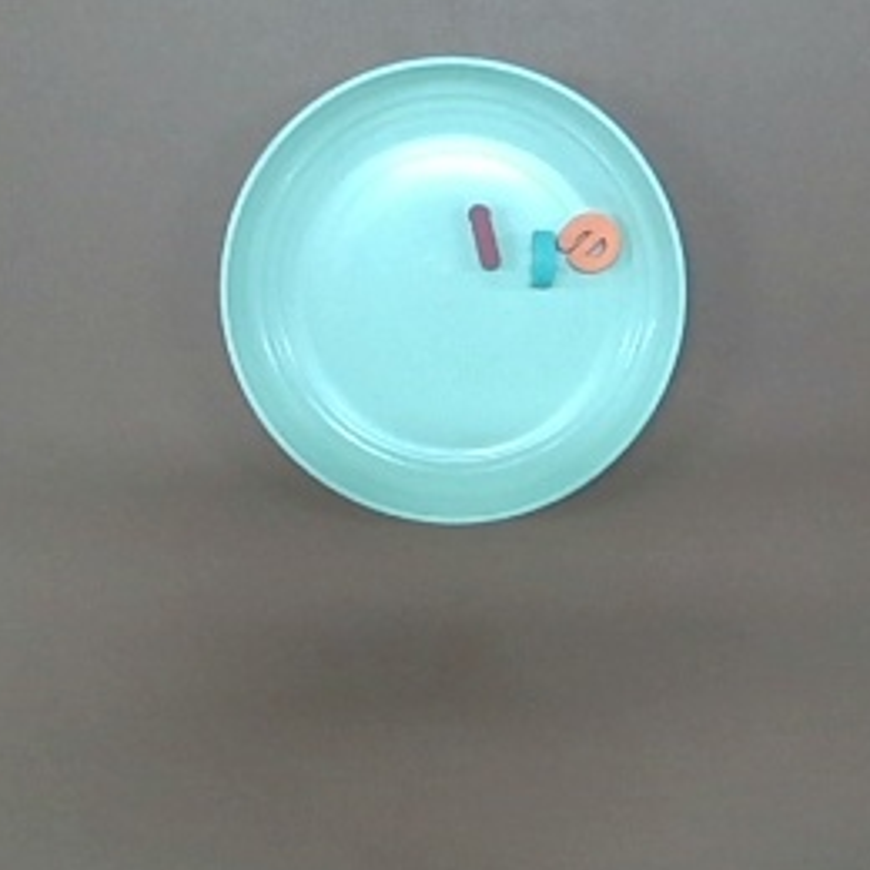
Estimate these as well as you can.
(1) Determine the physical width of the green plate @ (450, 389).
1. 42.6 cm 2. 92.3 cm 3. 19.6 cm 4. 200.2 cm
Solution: 3.
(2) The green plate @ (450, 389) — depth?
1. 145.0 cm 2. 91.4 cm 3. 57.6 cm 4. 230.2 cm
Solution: 3.
